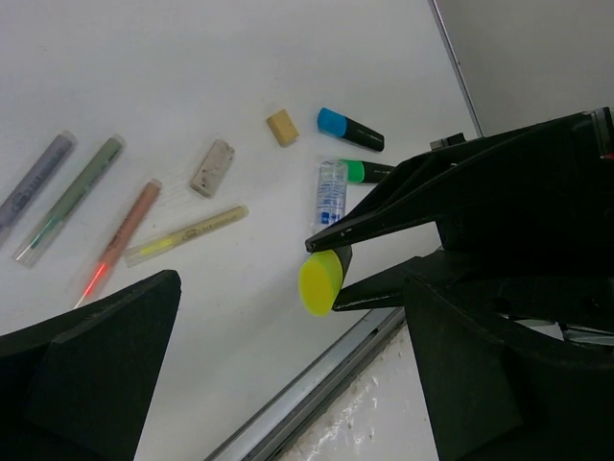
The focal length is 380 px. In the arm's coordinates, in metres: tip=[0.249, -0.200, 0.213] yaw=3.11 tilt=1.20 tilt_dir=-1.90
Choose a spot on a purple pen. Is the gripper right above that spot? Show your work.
Purple pen: at (39, 175)
Where the gripper would land: (148, 298)
Offset right in the picture ~ -0.085 m
Offset up in the picture ~ 0.082 m
Picture right, in the arm's axes = (cos(yaw), sin(yaw)) = (cos(3.11), sin(3.11)) = (-1.000, 0.032)
Picture up, in the arm's axes = (-sin(yaw), cos(yaw)) = (-0.032, -1.000)
Move = offset right * picture right + offset up * picture up = -0.085 * (-1.000, 0.032) + 0.082 * (-0.032, -1.000) = (0.082, -0.085) m
Target = tip + move = (0.249, -0.200) + (0.082, -0.085) = (0.331, -0.285) m
Distance to move = sqrt(0.082**2 + (-0.085)**2) = 0.118 m
Lined up (within 0.02 m)? 0.118 >= 0.02, so no
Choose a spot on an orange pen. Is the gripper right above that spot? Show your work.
Orange pen: at (118, 244)
Where the gripper would land: (148, 298)
Offset right in the picture ~ -0.028 m
Offset up in the picture ~ 0.039 m
Picture right, in the arm's axes = (cos(yaw), sin(yaw)) = (cos(3.11), sin(3.11)) = (-1.000, 0.032)
Picture up, in the arm's axes = (-sin(yaw), cos(yaw)) = (-0.032, -1.000)
Move = offset right * picture right + offset up * picture up = -0.028 * (-1.000, 0.032) + 0.039 * (-0.032, -1.000) = (0.027, -0.040) m
Target = tip + move = (0.249, -0.200) + (0.027, -0.040) = (0.276, -0.240) m
Distance to move = sqrt(0.027**2 + (-0.040)**2) = 0.048 m
Lined up (within 0.02 m)? 0.048 >= 0.02, so no
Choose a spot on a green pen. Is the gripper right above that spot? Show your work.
Green pen: at (50, 226)
Where the gripper would land: (148, 298)
Offset right in the picture ~ -0.074 m
Offset up in the picture ~ 0.048 m
Picture right, in the arm's axes = (cos(yaw), sin(yaw)) = (cos(3.11), sin(3.11)) = (-1.000, 0.032)
Picture up, in the arm's axes = (-sin(yaw), cos(yaw)) = (-0.032, -1.000)
Move = offset right * picture right + offset up * picture up = -0.074 * (-1.000, 0.032) + 0.048 * (-0.032, -1.000) = (0.072, -0.050) m
Target = tip + move = (0.249, -0.200) + (0.072, -0.050) = (0.321, -0.250) m
Distance to move = sqrt(0.072**2 + (-0.050)**2) = 0.088 m
Lined up (within 0.02 m)? 0.088 >= 0.02, so no
